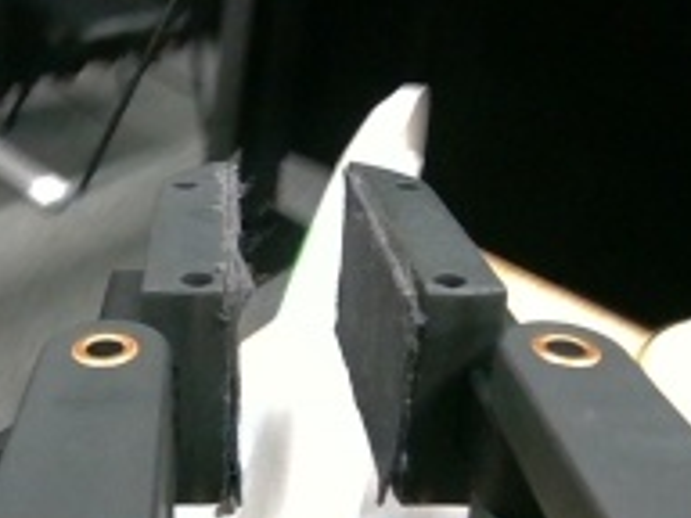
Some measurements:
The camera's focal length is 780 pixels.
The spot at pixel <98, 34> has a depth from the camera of 188 cm.
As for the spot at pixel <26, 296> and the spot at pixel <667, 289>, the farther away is the spot at pixel <26, 296>.
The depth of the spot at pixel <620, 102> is 132 cm.
